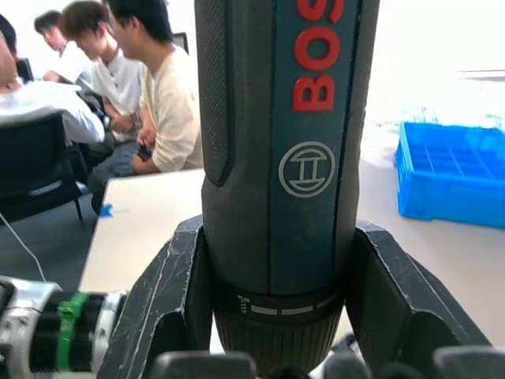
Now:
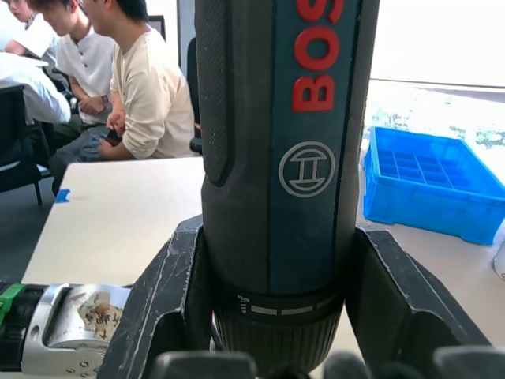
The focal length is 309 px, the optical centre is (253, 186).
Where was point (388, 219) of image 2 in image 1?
[425, 215]
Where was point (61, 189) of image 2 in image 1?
[105, 203]
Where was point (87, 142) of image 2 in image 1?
[120, 159]
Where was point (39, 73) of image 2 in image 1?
[75, 98]
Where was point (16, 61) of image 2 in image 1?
[54, 88]
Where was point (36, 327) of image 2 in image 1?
[103, 330]
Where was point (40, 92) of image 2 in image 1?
[77, 116]
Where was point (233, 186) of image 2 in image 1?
on the gripper
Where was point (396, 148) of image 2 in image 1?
[428, 142]
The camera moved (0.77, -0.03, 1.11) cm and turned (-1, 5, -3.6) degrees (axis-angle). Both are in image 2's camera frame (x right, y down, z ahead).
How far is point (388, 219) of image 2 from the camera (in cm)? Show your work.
In image 1: (425, 215)
Lens distortion: small
Without the rotation = (425, 215) rotated by (1, -5, 3.6) degrees = (389, 218)
Disparity in x = 389 − 388 = 1 px, too small to triangulate
Depth ≈ 47.3 cm
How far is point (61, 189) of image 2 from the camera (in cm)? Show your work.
In image 1: (105, 203)
Lens distortion: small
Without the rotation = (105, 203) rotated by (1, -5, 3.6) degrees = (70, 188)
Disparity in x = 70 − 61 = 9 px, too small to triangulate
Depth ≈ 50.5 cm
